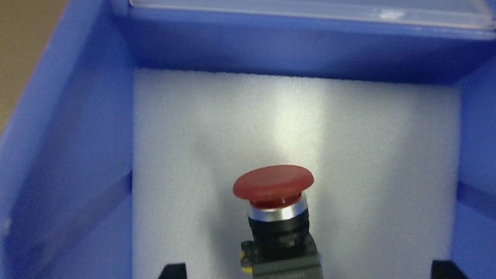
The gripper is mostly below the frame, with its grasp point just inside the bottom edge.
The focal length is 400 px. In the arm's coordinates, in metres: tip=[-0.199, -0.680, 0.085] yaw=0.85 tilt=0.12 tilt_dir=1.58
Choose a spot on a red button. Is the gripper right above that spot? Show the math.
Red button: pixel (277, 244)
Where the gripper would land: (298, 250)
Offset right in the picture ≈ -0.010 m
Offset up in the picture ≈ 0.003 m
Picture right, in the arm's axes = (cos(yaw), sin(yaw)) = (cos(0.85), sin(0.85)) = (0.660, 0.751)
Picture up, in the arm's axes = (-sin(yaw), cos(yaw)) = (-0.751, 0.660)
Move = offset right × picture right + offset up × picture up = -0.010 × (0.660, 0.751) + 0.003 × (-0.751, 0.660) = (-0.009, -0.006) m
New position = tip + move = (-0.199, -0.680) + (-0.009, -0.006) = (-0.208, -0.686) m
Length of the move = √((-0.009)² + (-0.006)²) = 0.011 m
Lined up (within 0.02 m)? 0.011 < 0.02, so yes
